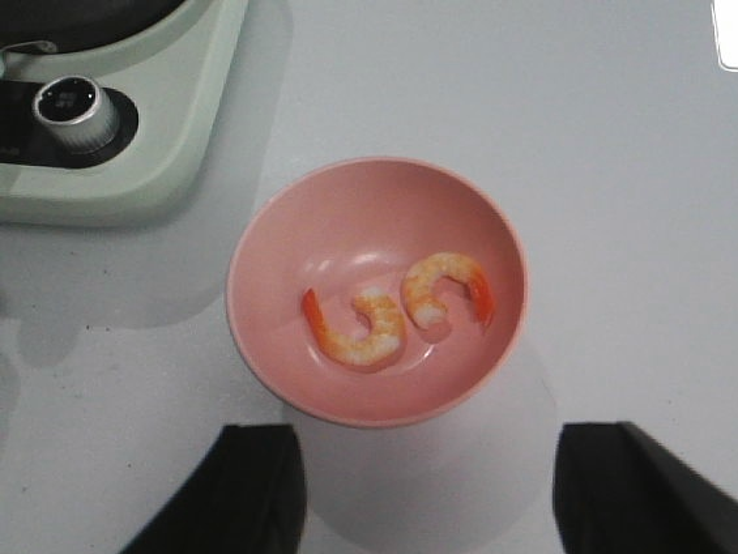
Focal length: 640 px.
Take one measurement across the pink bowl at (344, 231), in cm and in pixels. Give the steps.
True size ≈ 13.1 cm
Edges: (227, 292), (525, 292)
Size in pixels = 525 − 227 = 298 px
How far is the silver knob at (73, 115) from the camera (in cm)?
29.6
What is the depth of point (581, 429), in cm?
11.5
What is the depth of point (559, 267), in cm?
35.3
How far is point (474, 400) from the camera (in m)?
0.321
